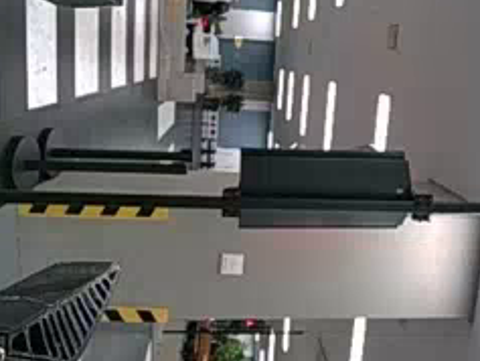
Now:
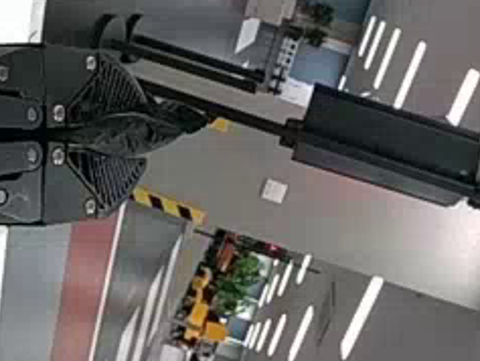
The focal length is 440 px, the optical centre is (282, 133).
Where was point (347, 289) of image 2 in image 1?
[334, 340]
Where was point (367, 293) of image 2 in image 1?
[354, 337]
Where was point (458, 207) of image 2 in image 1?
[407, 225]
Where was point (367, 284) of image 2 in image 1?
[352, 329]
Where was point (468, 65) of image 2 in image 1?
[378, 92]
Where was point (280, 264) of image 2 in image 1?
[262, 338]
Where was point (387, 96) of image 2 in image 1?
[315, 139]
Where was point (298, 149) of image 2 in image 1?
[242, 215]
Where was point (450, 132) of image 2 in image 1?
[377, 158]
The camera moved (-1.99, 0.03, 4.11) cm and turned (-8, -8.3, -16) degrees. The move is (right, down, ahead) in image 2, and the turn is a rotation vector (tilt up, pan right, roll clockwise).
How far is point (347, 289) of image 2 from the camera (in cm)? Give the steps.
Same point in image 1: (334, 340)
Lens distortion: small
Without the rotation = (334, 340) rotated by (8, 8.3, 16) degrees = (345, 287)
Shift in x = 345 − 347 = -2 px, too small to triangulate
Estimated depth ≈ 597.7 cm
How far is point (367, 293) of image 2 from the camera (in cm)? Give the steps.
Same point in image 1: (354, 337)
Lens distortion: small
Without the rotation = (354, 337) rotated by (8, 8.3, 16) degrees = (365, 291)
Shift in x = 365 − 367 = -2 px, too small to triangulate
Estimated depth ≈ 504.6 cm
